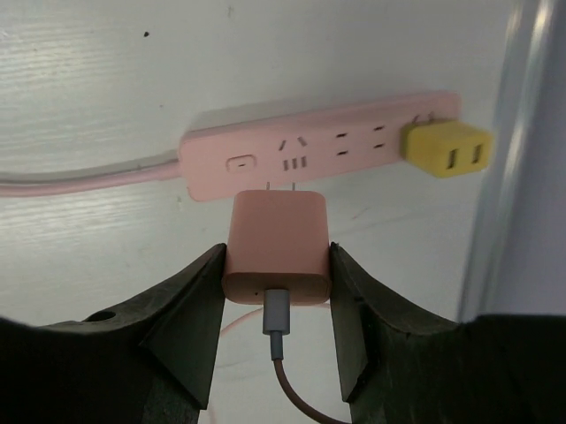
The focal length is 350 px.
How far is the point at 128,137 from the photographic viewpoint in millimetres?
233

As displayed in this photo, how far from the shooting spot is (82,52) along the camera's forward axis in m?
0.207

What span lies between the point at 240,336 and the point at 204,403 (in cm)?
22.6

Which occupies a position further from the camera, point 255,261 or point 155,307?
point 255,261

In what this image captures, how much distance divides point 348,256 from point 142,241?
19.2cm

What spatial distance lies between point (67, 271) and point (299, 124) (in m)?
0.204

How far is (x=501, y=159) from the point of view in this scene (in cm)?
33.3

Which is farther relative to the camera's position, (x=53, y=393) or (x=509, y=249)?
(x=509, y=249)

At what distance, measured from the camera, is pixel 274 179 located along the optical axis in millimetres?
244

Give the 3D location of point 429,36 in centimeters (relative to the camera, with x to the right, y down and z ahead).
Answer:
(10.5, -13.1, 26.0)

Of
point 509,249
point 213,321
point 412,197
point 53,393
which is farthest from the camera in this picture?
point 509,249

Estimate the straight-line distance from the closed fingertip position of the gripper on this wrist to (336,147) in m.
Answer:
0.121

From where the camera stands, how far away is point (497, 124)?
1.023ft

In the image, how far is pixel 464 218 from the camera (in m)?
0.343

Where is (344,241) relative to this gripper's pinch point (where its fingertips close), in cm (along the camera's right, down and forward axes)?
(5.4, 1.0, 16.6)

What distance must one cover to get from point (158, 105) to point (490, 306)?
0.427 metres

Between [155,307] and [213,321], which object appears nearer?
[155,307]

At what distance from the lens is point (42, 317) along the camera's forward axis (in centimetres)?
26.8

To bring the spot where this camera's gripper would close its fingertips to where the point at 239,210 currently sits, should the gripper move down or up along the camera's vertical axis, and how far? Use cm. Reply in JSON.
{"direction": "up", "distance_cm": 1.8}

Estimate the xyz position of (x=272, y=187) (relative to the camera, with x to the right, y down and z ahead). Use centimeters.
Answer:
(-1.2, -1.6, 24.6)

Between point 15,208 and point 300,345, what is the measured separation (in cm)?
26.9

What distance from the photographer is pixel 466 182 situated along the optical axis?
0.324 m

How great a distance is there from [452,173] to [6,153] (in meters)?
0.287

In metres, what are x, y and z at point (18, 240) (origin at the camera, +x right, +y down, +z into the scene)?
(-0.191, 0.021, 0.241)

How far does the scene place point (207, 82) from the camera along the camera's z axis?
23.3cm

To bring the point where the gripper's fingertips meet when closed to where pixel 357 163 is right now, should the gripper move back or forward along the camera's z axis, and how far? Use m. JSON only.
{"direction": "forward", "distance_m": 0.106}

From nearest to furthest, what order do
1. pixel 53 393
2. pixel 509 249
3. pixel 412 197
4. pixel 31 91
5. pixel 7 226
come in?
pixel 53 393, pixel 31 91, pixel 7 226, pixel 412 197, pixel 509 249
